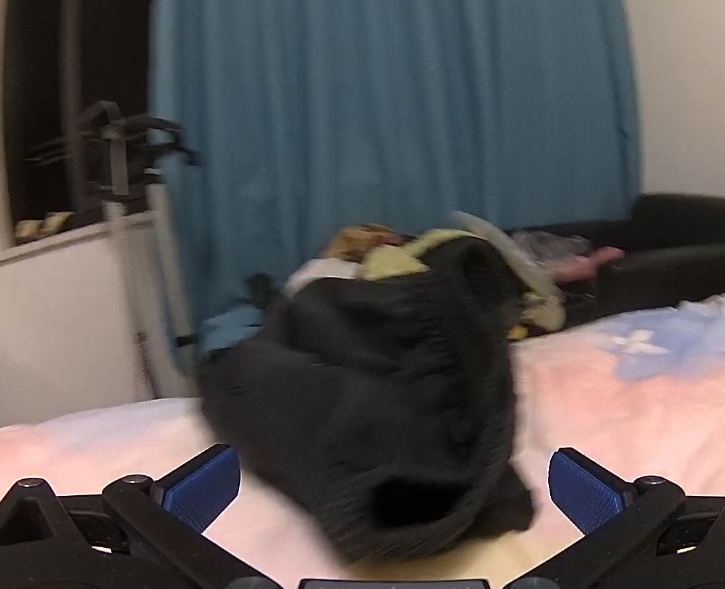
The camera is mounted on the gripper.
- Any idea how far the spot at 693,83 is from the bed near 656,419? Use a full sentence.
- The estimated distance from the bed near 656,419 to the spot at 693,83 is 155 cm.
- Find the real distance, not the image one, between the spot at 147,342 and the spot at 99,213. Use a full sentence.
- The spot at 147,342 and the spot at 99,213 are 56 cm apart.
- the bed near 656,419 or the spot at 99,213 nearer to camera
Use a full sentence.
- Of the spot at 99,213 and the bed near 656,419, the one nearer the lens is the bed near 656,419.
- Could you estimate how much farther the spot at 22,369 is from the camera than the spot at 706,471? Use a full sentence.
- Taking the spot at 706,471 as the reference, the spot at 22,369 is farther away by 113 cm.
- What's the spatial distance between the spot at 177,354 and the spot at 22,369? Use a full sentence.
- The spot at 177,354 and the spot at 22,369 are 79 cm apart.
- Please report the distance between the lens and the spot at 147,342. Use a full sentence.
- Seen from the camera, the spot at 147,342 lies at a depth of 125 cm.
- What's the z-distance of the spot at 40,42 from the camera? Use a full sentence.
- The image puts the spot at 40,42 at a depth of 132 cm.
